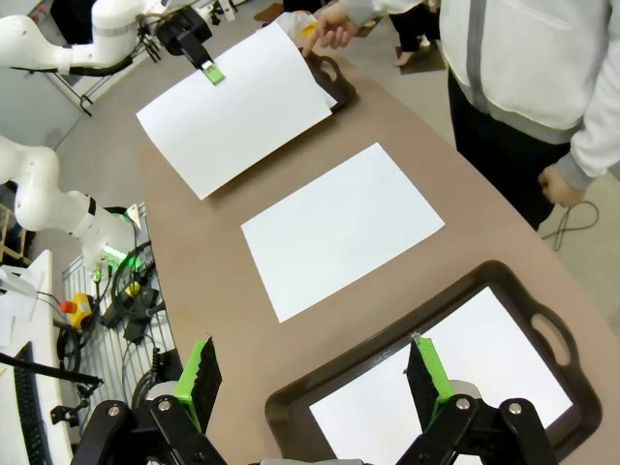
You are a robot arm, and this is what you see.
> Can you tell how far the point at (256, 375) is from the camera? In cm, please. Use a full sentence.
In camera coordinates, the point at (256, 375) has a depth of 50.5 centimetres.
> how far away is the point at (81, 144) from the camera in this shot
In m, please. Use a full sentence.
In this image, the depth of the point at (81, 144) is roughly 3.060 metres.
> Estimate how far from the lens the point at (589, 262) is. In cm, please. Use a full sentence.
From the lens, the point at (589, 262) is about 113.0 centimetres away.
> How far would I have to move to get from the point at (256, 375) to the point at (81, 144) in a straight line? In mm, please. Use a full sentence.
Measured in 3D, the distance from the point at (256, 375) to the point at (81, 144) is 3700 millimetres.
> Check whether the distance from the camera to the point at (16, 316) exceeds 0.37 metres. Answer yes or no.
Yes
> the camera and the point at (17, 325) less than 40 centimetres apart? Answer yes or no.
No
